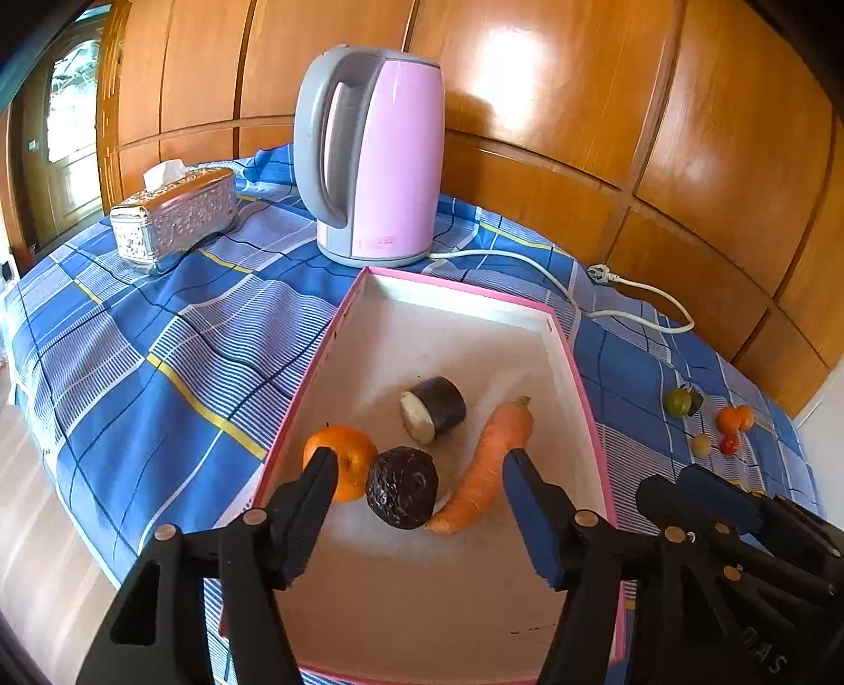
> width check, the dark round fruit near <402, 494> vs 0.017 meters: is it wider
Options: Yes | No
Yes
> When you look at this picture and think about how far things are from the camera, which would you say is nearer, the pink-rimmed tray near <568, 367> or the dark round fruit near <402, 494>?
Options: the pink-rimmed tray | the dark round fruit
the dark round fruit
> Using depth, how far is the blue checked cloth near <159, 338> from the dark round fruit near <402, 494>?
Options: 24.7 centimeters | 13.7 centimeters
24.7 centimeters
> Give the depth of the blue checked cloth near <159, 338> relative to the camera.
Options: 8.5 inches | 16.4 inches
8.5 inches
